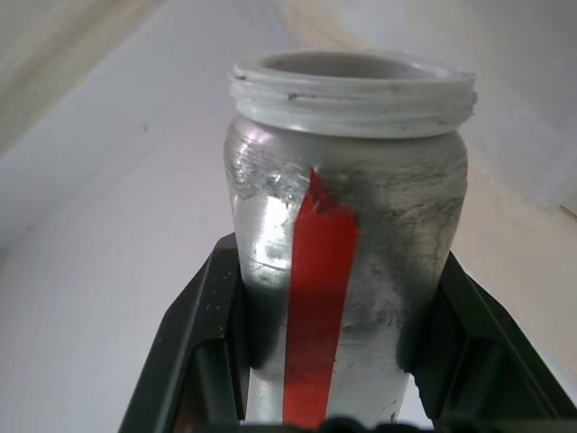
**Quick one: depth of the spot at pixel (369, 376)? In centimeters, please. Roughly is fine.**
7 centimeters

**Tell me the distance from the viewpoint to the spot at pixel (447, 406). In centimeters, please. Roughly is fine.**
7 centimeters

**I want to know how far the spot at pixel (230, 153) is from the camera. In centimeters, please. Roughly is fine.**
6 centimeters

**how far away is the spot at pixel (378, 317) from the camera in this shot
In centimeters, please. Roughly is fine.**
6 centimeters

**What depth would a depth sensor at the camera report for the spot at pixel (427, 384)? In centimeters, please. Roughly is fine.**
7 centimeters

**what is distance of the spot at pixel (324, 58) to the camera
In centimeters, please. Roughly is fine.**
7 centimeters

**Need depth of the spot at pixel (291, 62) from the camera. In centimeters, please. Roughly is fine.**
7 centimeters

